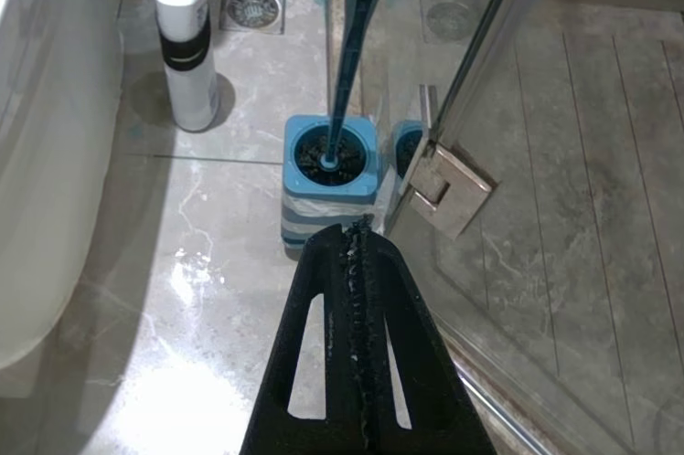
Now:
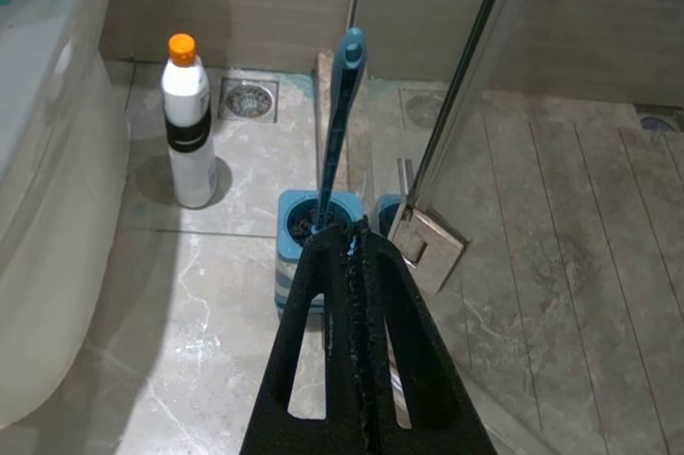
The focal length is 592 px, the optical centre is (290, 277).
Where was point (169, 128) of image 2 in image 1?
[164, 43]
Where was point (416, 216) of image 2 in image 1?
[439, 152]
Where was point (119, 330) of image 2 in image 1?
[117, 265]
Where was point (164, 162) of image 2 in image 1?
[160, 80]
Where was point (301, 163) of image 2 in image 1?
[310, 80]
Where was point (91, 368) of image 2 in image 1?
[89, 305]
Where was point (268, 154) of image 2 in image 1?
[274, 71]
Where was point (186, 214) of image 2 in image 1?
[185, 138]
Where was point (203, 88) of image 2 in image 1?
out of view
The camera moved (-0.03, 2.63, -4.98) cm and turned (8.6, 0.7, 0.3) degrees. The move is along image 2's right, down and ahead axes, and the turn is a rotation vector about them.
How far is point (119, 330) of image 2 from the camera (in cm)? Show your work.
Match in image 1: (117, 265)
Lens distortion: small
Corrected for the turn = (117, 265) rotated by (-8.6, -0.7, -0.3) degrees = (108, 355)
Disparity in y = 355 - 330 = 25 px
Pixels from centre = 355 - 277 = 78 px
Depth = (focal length * move down - pixels from centre * move ahead) / disparity = (592 * 2.63 - 78 * (-4.98)) / 25 = (1556.96 - (-388.44)) / 25 = 1945.4 / 25 = 77.8 cm
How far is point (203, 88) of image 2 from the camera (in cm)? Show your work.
Match in image 1: out of view, so can't triangulate
Estimated depth ≈ 74.4 cm
